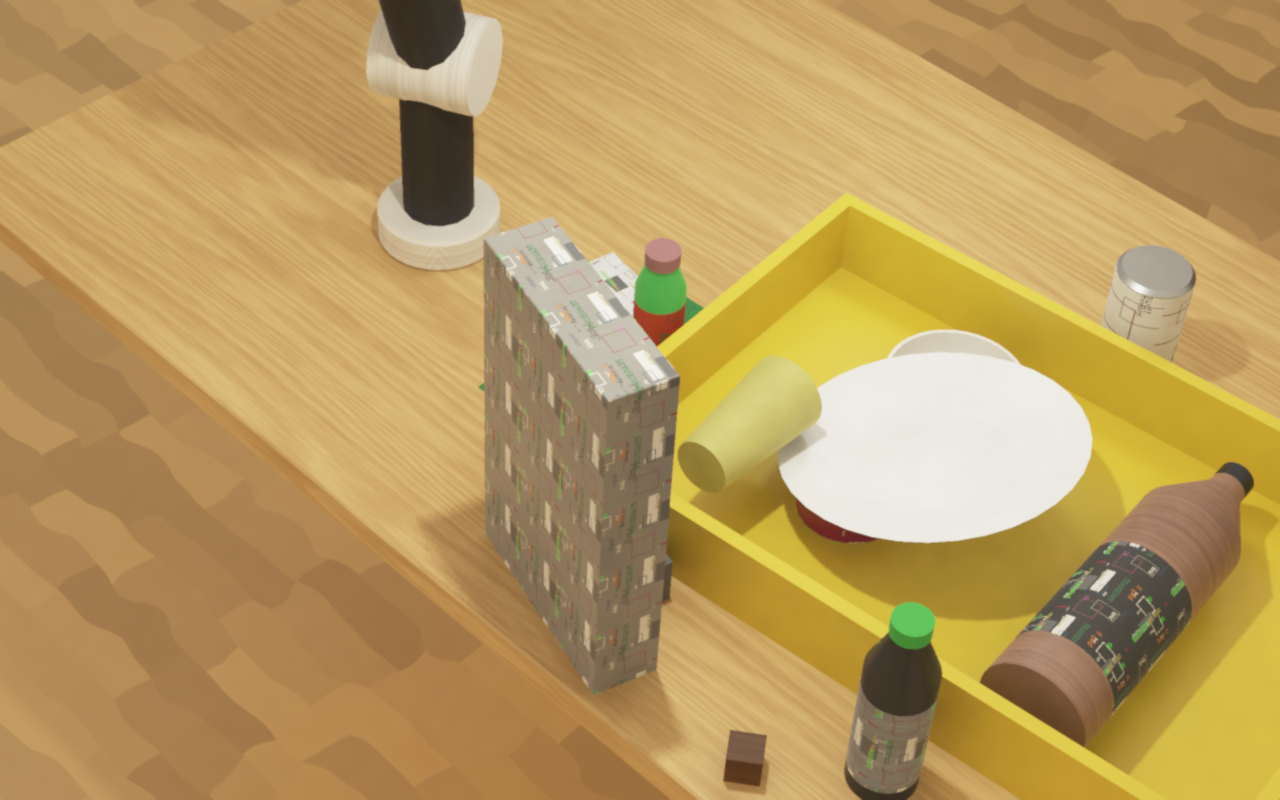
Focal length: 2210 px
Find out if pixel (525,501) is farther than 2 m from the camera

no

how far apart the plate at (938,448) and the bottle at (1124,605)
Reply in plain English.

It's about 0.22 m.

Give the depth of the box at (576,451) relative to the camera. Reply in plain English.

It's 1.51 m away.

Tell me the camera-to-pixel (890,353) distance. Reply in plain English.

Close to 1.87 m.

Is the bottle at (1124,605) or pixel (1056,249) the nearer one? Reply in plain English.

the bottle at (1124,605)

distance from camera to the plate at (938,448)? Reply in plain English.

Around 1.76 m.

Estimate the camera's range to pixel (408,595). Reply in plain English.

Depth: 2.52 m.

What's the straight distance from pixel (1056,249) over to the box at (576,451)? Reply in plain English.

It's about 0.70 m.

